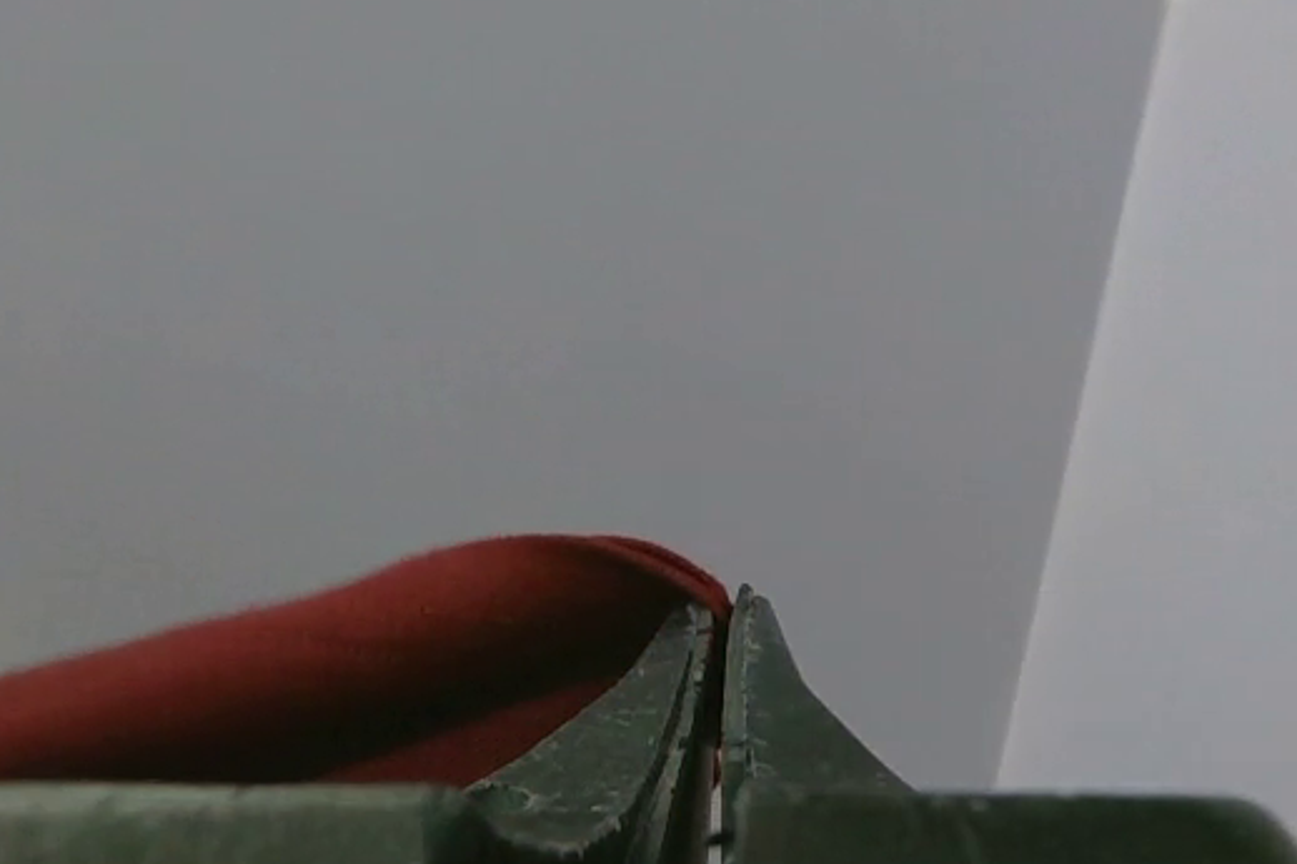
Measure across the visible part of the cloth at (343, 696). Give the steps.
Real size ≈ 10.1 cm
Edge pixels: (64, 777), (721, 589)
Apparent size = √((721 − 64)² + (777 − 589)²) = 683 px
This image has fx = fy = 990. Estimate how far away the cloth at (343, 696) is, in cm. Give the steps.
Depth = focal length × real size / apparent size = 990 × 10.1 / 683 = 14.6 cm
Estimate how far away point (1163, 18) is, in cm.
64.3
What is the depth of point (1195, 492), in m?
0.60
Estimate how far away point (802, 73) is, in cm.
63.2
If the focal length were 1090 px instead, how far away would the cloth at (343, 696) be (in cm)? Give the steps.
Depth = focal length × real size / apparent size = 1090 × 10.1 / 683 = 16.1 cm
